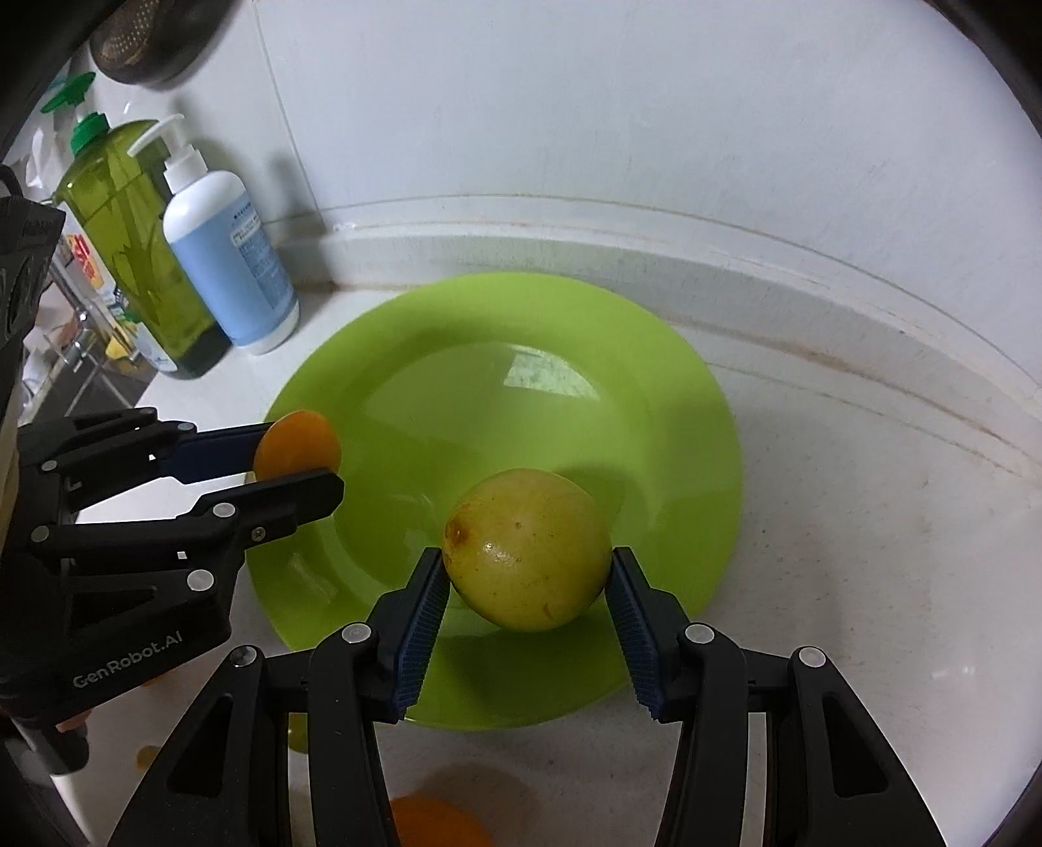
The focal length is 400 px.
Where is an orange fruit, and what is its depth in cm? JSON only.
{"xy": [297, 444], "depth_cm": 12.6}
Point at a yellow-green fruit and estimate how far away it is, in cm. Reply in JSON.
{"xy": [529, 551], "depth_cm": 9.4}
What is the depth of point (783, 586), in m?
0.134
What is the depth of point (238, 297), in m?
0.192
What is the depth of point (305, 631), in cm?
12.2
